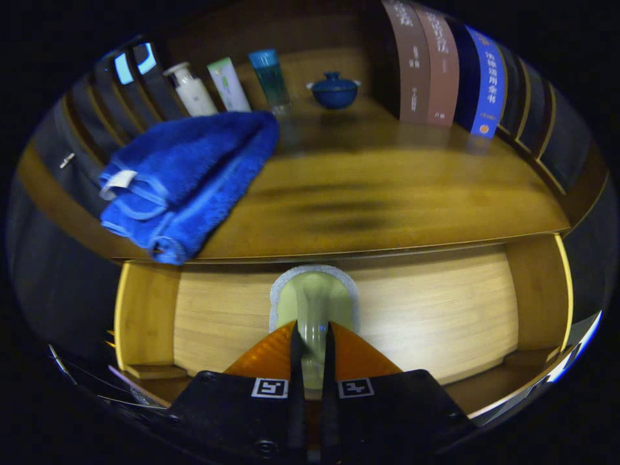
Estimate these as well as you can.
Estimate depth: the folded blue towel at pixel (187, 177). A rough figure will do. Write numbers in words.
thirteen centimetres

What is the depth value of the countertop at pixel (388, 187)? A rough figure will do. Write numbers in words.
sixteen centimetres

Range to the small blue lidded bowl at pixel (334, 90)? A rough figure will do. Write numbers in words.
twenty-one centimetres

I'd like to know how much farther the point at (354, 134) is than the point at (199, 154) from where the camera is. A rough figure will do. Write numbers in words.
seven centimetres

Which sits further from the lens, the point at (422, 110) or the point at (298, 256)?
the point at (422, 110)

What's the camera depth reading for the point at (280, 213)? A rough figure will do. Write numbers in words.
sixteen centimetres

